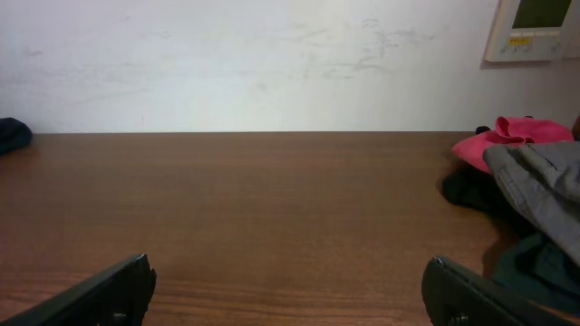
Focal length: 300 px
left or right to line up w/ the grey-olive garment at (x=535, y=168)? right
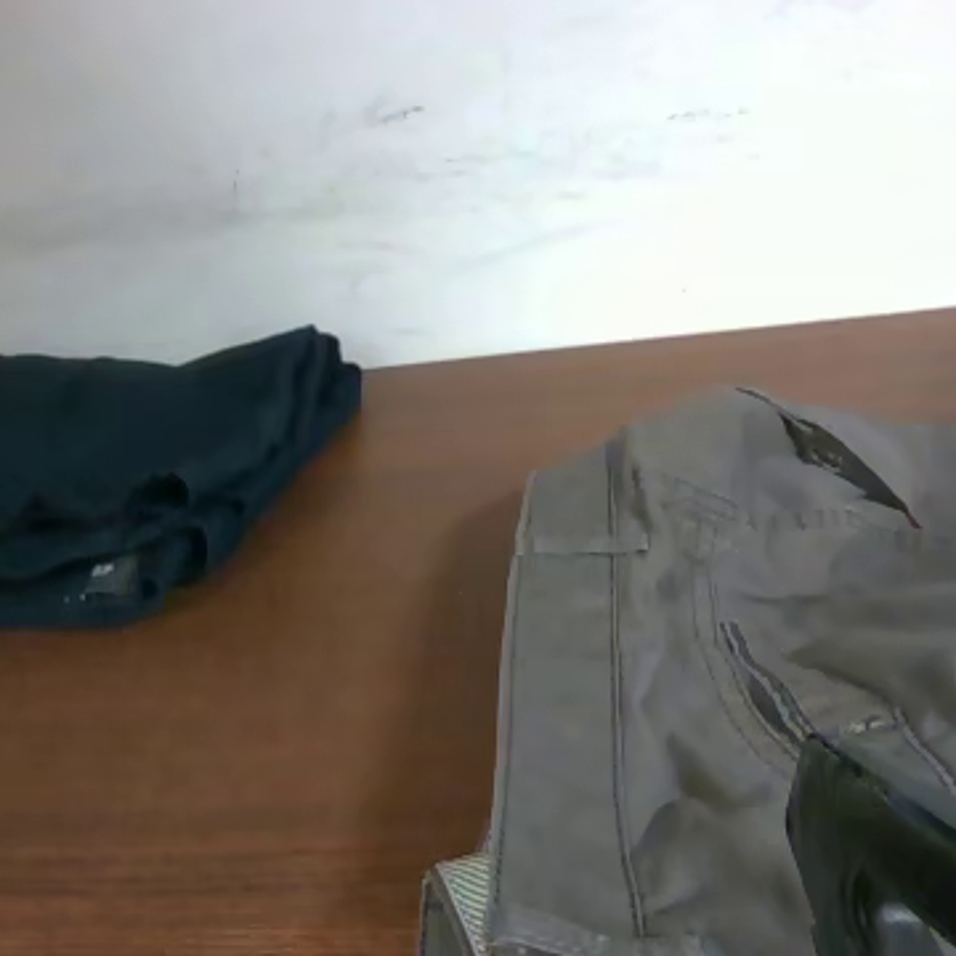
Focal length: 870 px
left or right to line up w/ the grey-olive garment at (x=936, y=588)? right
